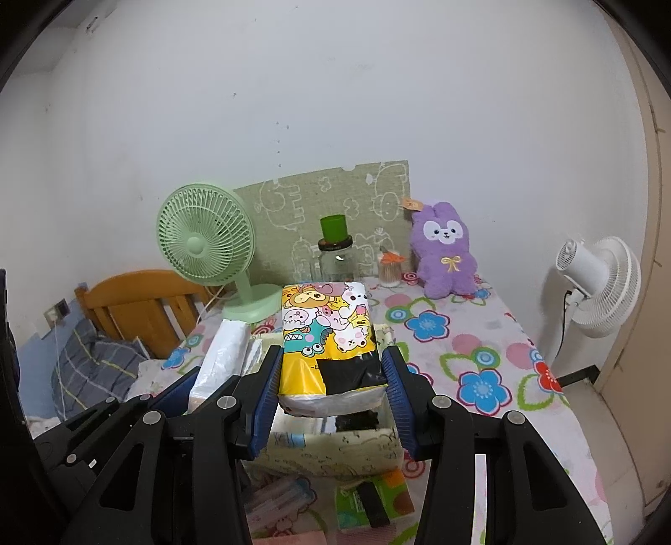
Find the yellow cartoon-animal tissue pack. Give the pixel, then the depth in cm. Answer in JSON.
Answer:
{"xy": [326, 331], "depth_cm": 12.5}

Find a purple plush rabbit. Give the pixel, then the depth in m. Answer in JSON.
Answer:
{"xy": [445, 252], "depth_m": 0.493}

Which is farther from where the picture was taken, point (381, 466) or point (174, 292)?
point (174, 292)

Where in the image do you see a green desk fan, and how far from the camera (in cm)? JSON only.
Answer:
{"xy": [205, 247], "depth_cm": 42.7}

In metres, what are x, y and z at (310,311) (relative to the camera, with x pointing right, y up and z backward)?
(-0.012, -0.013, -0.135)

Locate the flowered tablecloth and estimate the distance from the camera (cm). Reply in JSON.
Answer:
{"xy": [470, 336], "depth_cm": 38.8}

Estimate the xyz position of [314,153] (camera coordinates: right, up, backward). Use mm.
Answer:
(-45, 313, -545)

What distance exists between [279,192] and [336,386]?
0.581 m

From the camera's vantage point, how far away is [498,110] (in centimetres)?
42.7

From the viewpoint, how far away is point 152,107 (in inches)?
18.87

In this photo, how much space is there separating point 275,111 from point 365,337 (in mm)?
600

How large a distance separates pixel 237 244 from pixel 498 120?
0.674 meters

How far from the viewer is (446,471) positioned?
0.047 metres

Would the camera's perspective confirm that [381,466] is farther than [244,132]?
No

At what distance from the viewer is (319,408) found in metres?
0.105

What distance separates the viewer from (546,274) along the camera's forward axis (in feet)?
1.967

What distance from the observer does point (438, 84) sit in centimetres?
42.7

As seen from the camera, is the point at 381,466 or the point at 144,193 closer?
the point at 381,466

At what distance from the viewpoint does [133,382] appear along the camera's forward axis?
2.175 feet

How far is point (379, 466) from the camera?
0.207 meters

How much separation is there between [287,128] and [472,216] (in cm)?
50.2
